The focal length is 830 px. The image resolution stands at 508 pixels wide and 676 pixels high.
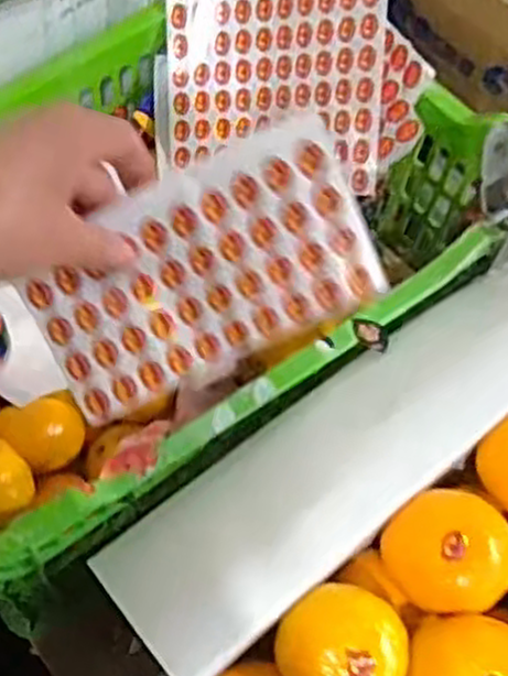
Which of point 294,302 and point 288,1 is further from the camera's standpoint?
point 288,1

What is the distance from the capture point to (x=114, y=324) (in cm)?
42.0

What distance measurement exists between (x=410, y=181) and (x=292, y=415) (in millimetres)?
260

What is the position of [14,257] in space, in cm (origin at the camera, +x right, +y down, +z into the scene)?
(-9.9, -3.3, 33.8)

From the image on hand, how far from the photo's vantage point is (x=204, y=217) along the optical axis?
411 mm

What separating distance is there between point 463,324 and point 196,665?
0.898ft

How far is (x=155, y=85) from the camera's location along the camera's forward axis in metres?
0.676

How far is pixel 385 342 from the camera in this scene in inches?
21.29

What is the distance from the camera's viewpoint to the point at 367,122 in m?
0.646

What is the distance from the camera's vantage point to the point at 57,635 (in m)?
0.636

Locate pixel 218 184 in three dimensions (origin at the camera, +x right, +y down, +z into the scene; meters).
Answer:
(-0.019, -0.071, 0.408)

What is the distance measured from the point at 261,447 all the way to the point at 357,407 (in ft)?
0.206

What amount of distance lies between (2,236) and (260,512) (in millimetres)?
237

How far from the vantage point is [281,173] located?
405mm

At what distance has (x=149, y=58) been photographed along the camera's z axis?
679 millimetres

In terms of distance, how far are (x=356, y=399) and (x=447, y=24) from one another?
30.1 cm

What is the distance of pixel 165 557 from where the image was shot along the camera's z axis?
479mm

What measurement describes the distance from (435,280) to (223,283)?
0.195 m

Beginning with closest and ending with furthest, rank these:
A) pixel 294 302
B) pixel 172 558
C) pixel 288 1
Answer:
pixel 294 302
pixel 172 558
pixel 288 1

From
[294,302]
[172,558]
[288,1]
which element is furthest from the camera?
[288,1]

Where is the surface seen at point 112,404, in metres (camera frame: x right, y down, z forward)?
(-0.074, 0.035, 0.426)

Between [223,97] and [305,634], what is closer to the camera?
[305,634]

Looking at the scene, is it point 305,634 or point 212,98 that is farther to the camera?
point 212,98
